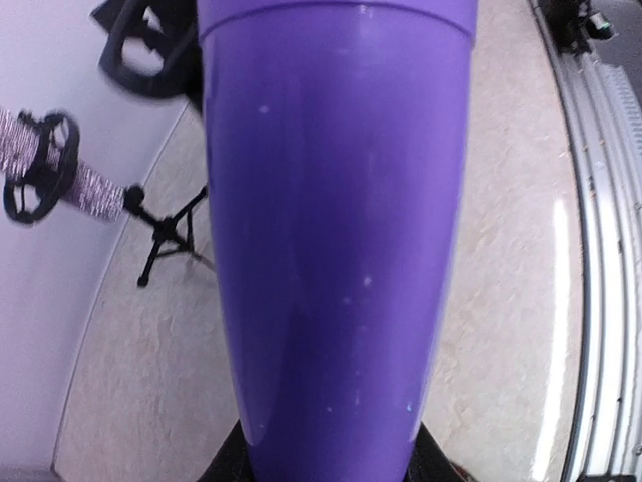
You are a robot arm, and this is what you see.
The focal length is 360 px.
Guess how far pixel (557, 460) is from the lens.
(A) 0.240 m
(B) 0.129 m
(A) 0.240 m
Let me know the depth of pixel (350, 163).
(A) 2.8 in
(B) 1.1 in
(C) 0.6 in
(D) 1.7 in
(D) 1.7 in
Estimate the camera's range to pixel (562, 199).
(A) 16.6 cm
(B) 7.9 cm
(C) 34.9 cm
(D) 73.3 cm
(C) 34.9 cm
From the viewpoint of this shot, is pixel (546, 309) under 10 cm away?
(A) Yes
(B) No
(B) No
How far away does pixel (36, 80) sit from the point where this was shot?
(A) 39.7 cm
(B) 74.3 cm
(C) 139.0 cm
(A) 39.7 cm
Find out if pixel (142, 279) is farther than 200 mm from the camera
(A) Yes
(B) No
(A) Yes
